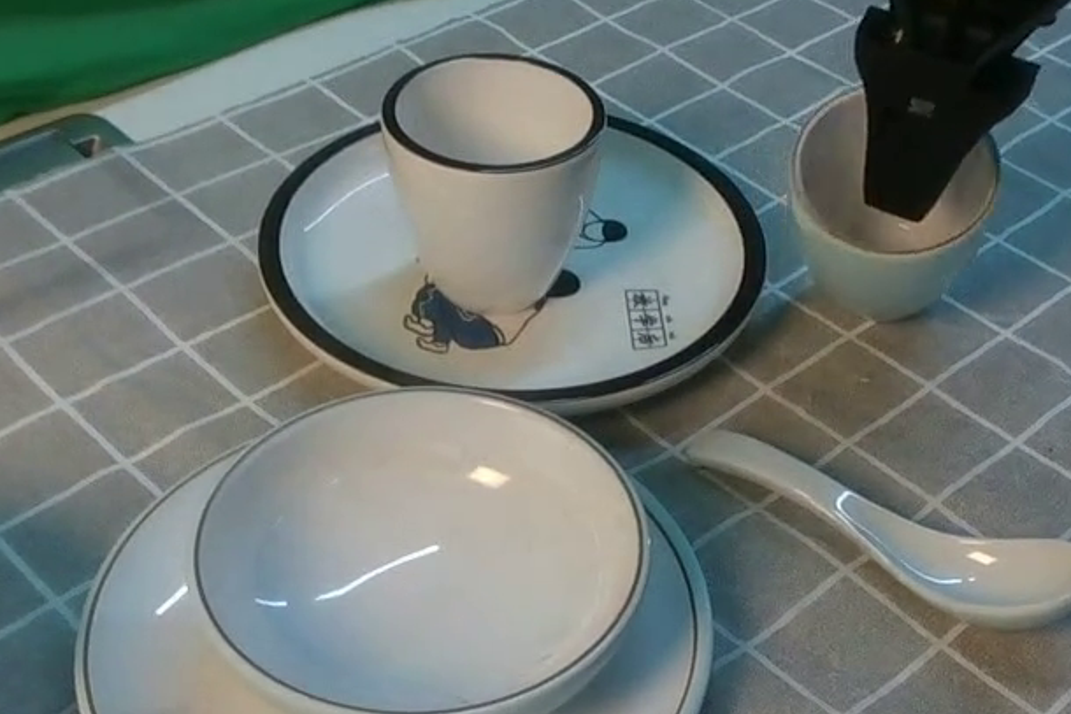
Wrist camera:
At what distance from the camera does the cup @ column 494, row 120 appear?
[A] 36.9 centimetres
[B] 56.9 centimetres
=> B
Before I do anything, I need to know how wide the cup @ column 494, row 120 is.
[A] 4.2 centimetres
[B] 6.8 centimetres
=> B
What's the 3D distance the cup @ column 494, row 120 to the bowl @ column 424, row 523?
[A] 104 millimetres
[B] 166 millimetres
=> B
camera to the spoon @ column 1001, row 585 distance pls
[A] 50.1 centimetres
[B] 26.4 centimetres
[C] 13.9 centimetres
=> A
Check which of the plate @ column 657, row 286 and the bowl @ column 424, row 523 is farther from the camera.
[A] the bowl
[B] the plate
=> B
